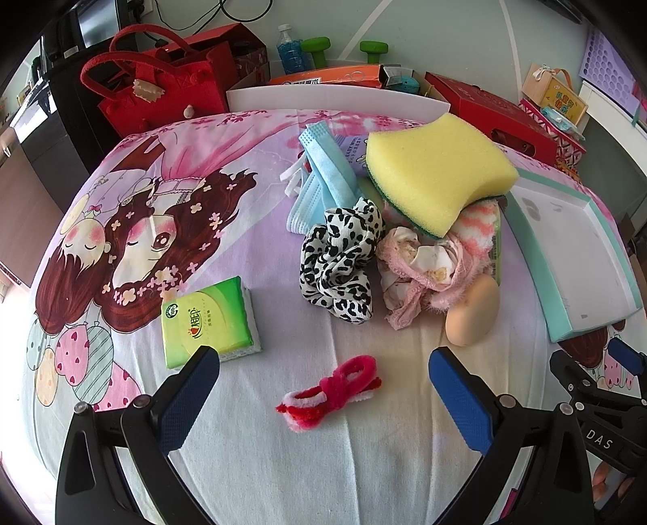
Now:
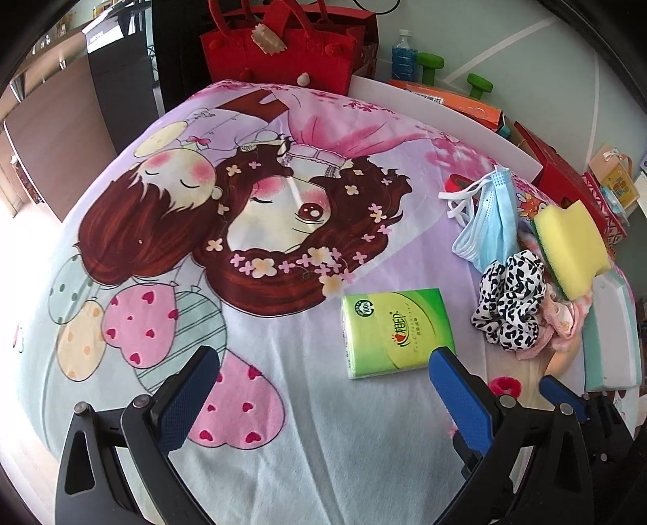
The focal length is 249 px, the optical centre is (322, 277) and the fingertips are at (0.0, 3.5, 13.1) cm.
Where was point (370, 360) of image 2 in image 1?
[175, 354]
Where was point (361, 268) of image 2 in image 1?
[193, 276]
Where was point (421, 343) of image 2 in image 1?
[212, 333]
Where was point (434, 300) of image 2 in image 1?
[230, 289]
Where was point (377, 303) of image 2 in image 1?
[181, 304]
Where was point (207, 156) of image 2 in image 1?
[100, 220]
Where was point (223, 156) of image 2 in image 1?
[110, 216]
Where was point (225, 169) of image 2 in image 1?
[111, 226]
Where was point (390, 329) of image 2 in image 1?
[187, 325]
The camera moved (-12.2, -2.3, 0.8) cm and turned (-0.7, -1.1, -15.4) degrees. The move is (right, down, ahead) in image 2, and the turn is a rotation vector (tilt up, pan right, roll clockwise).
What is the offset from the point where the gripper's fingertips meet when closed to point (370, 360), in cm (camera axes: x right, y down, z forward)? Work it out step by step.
Same point in image 1: (175, 354)
Lens distortion: too large to triangulate
Estimated depth: about 12.3 cm
Right of the camera: about 2.5 cm
Down from the camera: about 4.3 cm
Offset = (right, down, depth) - fingertips = (2.5, 4.3, 12.3) - (0.0, 3.5, 13.1) = (2.5, 0.8, -0.8) cm
Between the fingers? maybe
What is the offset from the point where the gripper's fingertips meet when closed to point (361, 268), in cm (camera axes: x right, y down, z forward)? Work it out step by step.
Same point in image 1: (193, 276)
Lens distortion: too large to triangulate
Estimated depth: about 17.2 cm
Right of the camera = (x - centre x) * depth / focal length = (361 - 322) * 17.2 / 249 = 2.7 cm
Down from the camera = (y - centre y) * depth / focal length = (268 - 277) * 17.2 / 249 = -0.6 cm
Offset = (right, down, depth) - fingertips = (2.7, -0.6, 17.2) - (0.0, 3.5, 13.1) = (2.7, -4.1, 4.1) cm
Between the fingers? no
